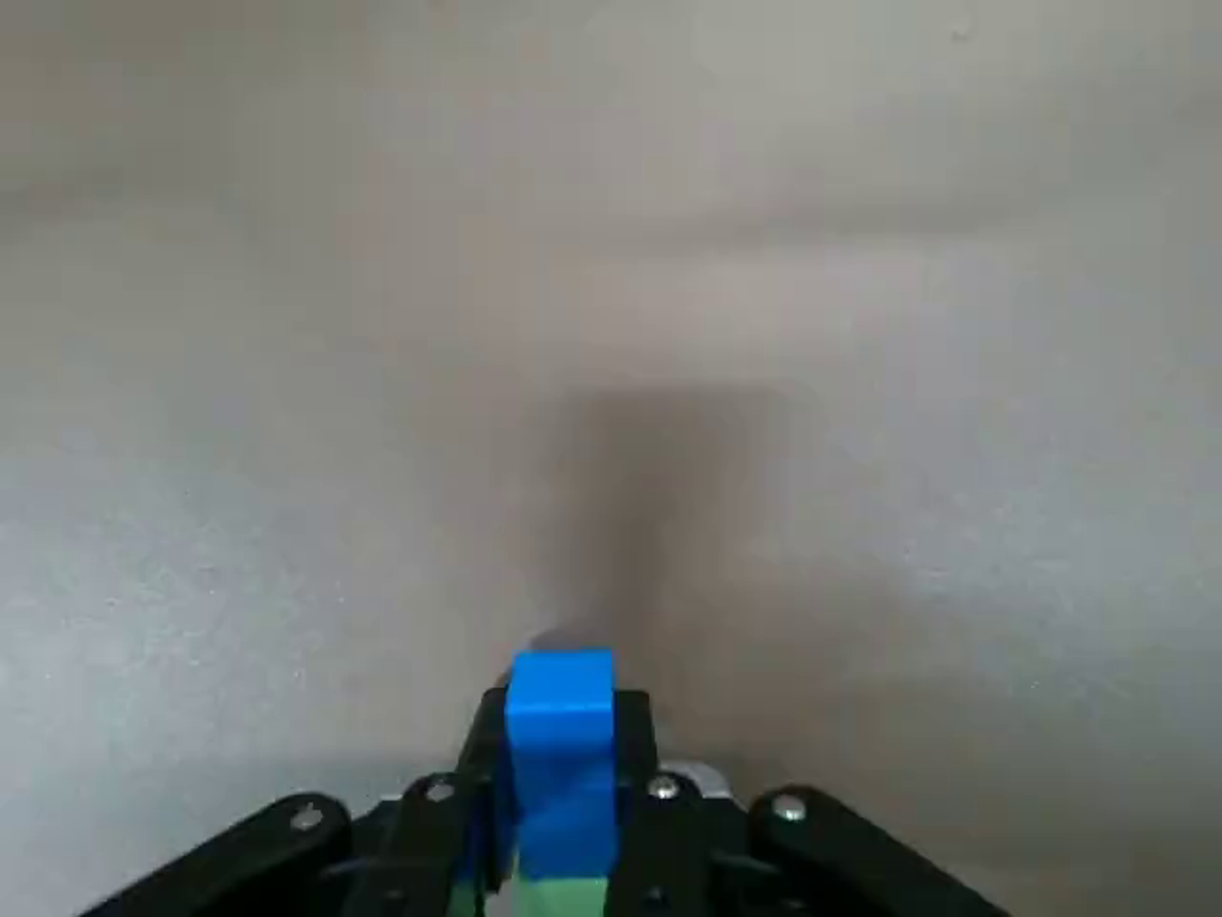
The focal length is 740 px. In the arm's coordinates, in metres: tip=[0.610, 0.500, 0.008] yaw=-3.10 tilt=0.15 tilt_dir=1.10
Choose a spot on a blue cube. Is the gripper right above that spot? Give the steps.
Blue cube: pixel (564, 753)
Going straight down, the gripper lands at: (573, 720)
Error right in the picture ~ 0.001 m
Error up in the picture ~ 0.011 m (measured in the arm's xy plane; from this camera angle, the point appears below the landing spot)
Picture right, in the arm's axes = (cos(yaw), sin(yaw)) = (cos(-3.10), sin(-3.10)) = (-0.999, -0.042)
Picture up, in the arm's axes = (-sin(yaw), cos(yaw)) = (0.042, -0.999)
Move = error right * picture right + error up * picture up = 0.001 * (-0.999, -0.042) + 0.011 * (0.042, -0.999) = (-0.001, -0.011) m
Target = tip + move = (0.610, 0.500) + (-0.001, -0.011) = (0.609, 0.489) m
Distance to move = sqrt((-0.001)**2 + (-0.011)**2) = 0.011 m
Lined up (within 0.02 m)? 0.011 < 0.02, so yes
